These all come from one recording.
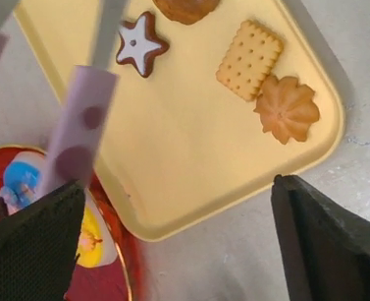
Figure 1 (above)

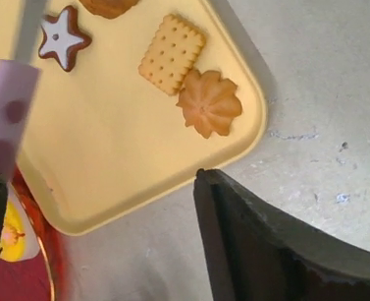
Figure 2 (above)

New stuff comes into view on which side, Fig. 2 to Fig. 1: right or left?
left

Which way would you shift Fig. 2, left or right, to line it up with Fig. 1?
right

